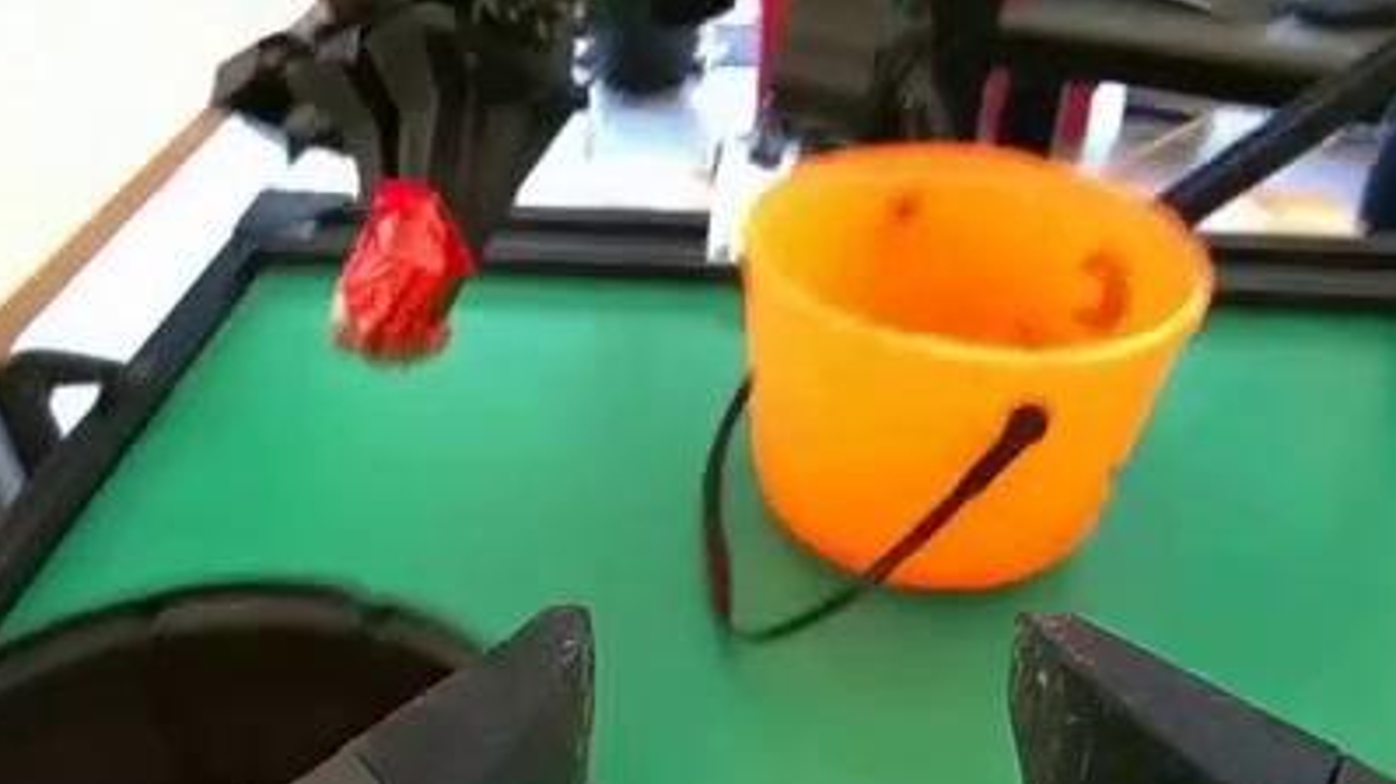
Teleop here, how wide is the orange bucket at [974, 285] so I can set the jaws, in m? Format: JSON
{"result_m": 0.151}

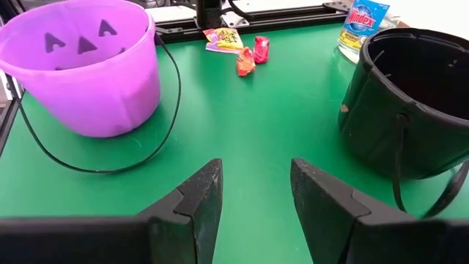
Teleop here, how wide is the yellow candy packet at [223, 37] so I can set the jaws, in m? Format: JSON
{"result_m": 0.069}

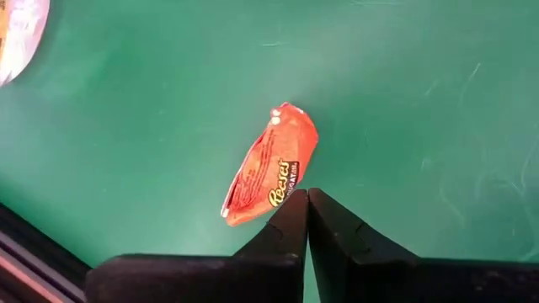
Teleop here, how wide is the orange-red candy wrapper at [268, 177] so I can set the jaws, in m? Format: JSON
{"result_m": 0.032}

